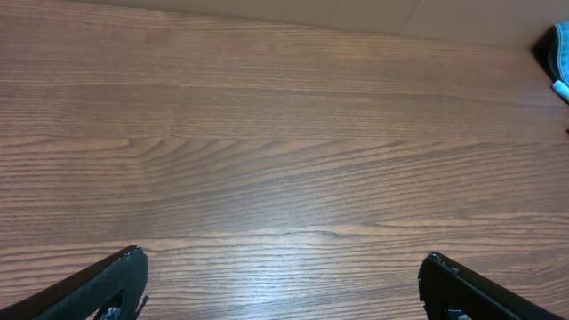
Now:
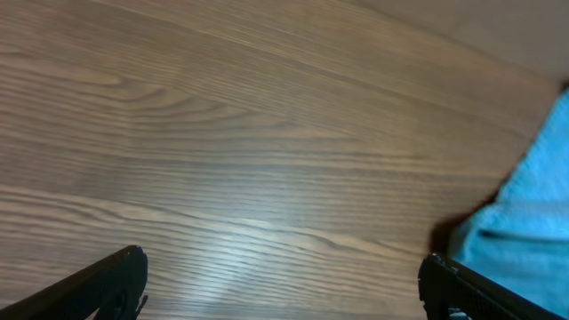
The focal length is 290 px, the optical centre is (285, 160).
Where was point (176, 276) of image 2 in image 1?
[207, 289]
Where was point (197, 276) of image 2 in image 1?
[225, 285]
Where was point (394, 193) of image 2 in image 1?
[381, 179]
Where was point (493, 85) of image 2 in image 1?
[452, 65]
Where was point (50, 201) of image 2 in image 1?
[93, 250]
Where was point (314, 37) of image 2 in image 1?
[281, 65]
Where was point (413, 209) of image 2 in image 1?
[402, 189]
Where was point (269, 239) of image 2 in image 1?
[280, 242]
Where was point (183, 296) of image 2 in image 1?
[217, 304]
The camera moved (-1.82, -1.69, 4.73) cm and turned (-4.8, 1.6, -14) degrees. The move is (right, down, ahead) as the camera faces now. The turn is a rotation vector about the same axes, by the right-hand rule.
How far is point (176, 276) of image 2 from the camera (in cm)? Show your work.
In image 1: (207, 289)
Lens distortion: small
With the camera's turn undone = (207, 289) rotated by (4.8, -1.6, 14) degrees = (175, 239)
Disparity in y = 239 − 276 = -37 px
Pixels from centre = 239 − 160 = 79 px
Depth = (focal length × move down − pixels from centre × move ahead) ÷ disparity = (290 × (-1.69) − 79 × 4.73) ÷ (-37) = (-490.1 − 373.67) ÷ (-37) = -863.77 ÷ (-37) = 23.3 cm
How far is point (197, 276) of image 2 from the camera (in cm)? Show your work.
In image 1: (225, 285)
Lens distortion: small
With the camera's turn undone = (225, 285) rotated by (4.8, -1.6, 14) degrees = (193, 240)
Disparity in y = 240 − 276 = -36 px
Pixels from centre = 240 − 160 = 80 px
Depth = (focal length × move down − pixels from centre × move ahead) ÷ disparity = (290 × (-1.69) − 80 × 4.73) ÷ (-36) = (-490.1 − 378.4) ÷ (-36) = -868.5 ÷ (-36) = 24.1 cm
